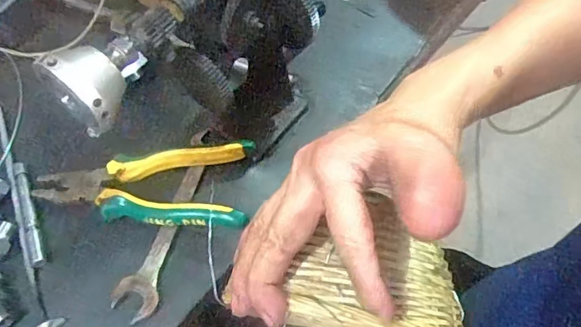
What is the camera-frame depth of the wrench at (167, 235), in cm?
41.2
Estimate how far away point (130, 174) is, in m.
0.40
